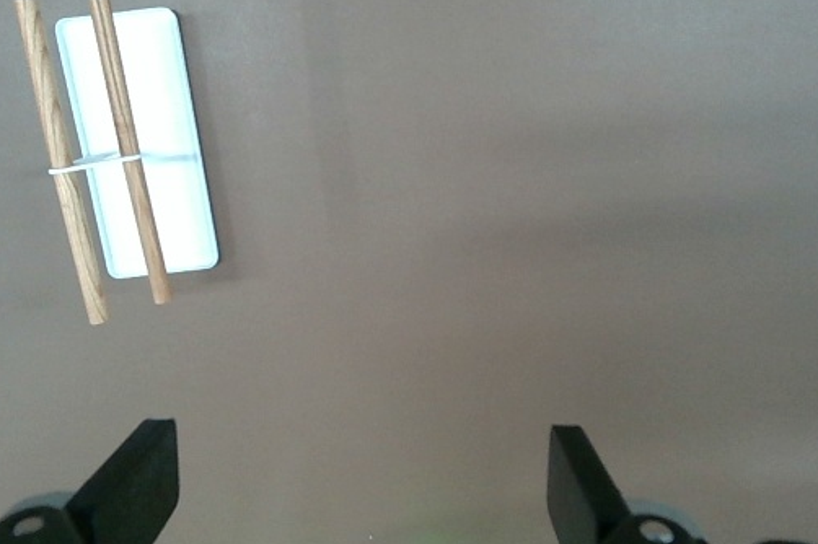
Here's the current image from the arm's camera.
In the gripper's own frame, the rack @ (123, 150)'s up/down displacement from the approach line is 3.5 inches up.
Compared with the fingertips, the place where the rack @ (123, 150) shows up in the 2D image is higher.
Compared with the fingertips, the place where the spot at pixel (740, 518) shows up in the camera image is lower.
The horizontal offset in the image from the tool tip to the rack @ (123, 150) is 8.2 inches left.
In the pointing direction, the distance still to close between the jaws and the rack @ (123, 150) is 13.0 inches.
